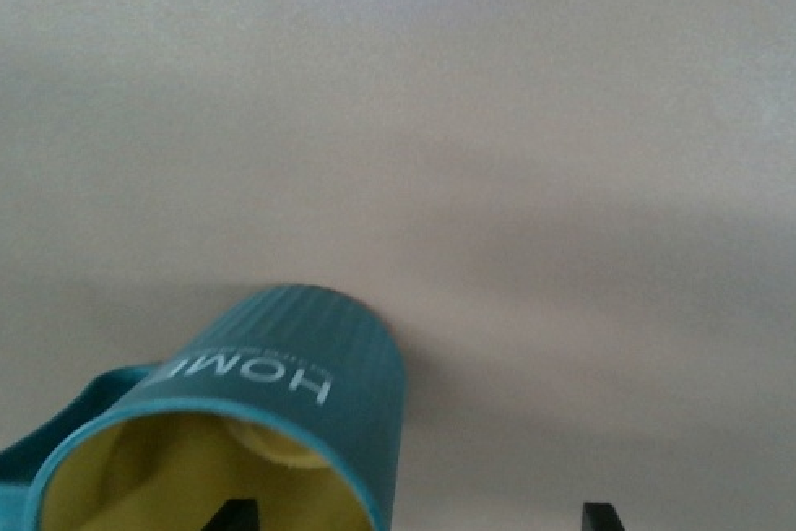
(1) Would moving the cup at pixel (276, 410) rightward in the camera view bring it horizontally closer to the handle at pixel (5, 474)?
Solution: no
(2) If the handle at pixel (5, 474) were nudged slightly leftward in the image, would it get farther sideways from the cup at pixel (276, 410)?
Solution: yes
